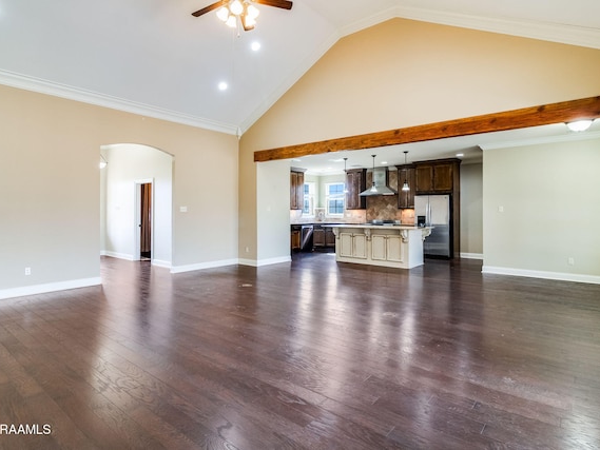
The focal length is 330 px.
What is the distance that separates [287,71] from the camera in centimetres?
659

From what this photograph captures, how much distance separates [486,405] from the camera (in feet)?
7.00

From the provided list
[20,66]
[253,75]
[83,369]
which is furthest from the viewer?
[253,75]

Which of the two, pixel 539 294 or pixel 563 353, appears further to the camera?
pixel 539 294

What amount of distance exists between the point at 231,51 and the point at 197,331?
4.62 m

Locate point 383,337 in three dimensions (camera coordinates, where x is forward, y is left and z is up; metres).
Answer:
(3.29, -0.83, -1.13)

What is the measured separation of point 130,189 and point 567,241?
9.89m

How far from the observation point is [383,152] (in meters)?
7.94

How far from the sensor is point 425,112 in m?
5.23

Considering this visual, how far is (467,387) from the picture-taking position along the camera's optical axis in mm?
2357

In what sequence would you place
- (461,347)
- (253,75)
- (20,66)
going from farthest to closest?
(253,75) > (20,66) > (461,347)

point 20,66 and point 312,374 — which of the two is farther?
point 20,66

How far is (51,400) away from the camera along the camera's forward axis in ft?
6.91

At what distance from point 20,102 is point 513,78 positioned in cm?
704

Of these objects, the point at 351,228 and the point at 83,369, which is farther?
the point at 351,228

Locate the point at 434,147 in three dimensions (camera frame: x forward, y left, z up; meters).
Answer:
(7.26, -2.97, 1.72)

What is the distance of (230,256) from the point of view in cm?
790

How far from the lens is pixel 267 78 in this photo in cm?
656

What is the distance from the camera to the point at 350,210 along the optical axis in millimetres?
11339

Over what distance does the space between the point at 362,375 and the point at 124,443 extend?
5.29ft

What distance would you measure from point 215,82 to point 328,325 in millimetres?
4934

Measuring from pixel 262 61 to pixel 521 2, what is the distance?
3.99 metres

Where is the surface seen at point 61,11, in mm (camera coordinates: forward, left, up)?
(4011, 2966, 2662)
